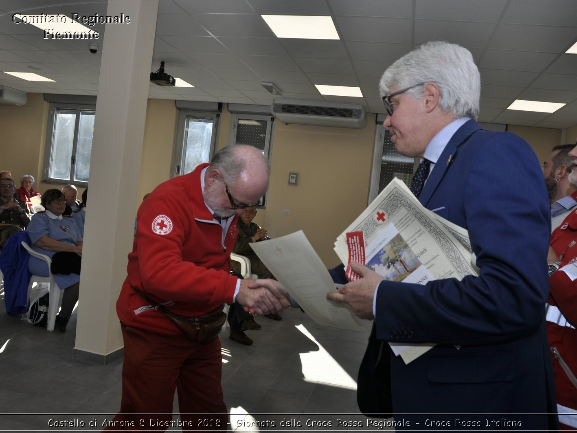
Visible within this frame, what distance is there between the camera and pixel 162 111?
30.6 ft

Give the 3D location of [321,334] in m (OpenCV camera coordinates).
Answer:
(0.38, 1.37, 5.05)

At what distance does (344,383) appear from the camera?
3.60 m

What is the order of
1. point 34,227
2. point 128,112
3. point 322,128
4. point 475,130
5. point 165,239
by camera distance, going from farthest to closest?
point 322,128, point 34,227, point 128,112, point 165,239, point 475,130

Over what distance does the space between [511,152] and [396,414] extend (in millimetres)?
649

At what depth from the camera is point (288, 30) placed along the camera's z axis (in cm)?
477

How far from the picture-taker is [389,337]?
3.15 ft

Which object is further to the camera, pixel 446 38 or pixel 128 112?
pixel 446 38

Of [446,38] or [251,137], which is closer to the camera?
[446,38]

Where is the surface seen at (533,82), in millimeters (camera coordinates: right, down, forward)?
(3072, -1677, 5467)

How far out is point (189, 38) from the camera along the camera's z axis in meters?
5.31

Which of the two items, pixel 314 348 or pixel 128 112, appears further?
pixel 314 348

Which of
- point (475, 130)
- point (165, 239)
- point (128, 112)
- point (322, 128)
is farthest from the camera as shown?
point (322, 128)

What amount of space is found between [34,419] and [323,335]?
123 inches

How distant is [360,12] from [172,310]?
356 centimetres

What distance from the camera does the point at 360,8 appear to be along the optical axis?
4.06 metres

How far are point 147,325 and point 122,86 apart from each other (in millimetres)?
2289

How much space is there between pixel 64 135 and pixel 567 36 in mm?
9890

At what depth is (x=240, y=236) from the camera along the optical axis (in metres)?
5.72

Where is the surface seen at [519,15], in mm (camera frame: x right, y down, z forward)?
(2018, -1758, 3805)

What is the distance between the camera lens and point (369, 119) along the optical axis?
850 centimetres

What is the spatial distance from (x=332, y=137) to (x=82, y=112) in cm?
584

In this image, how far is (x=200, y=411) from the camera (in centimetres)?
178
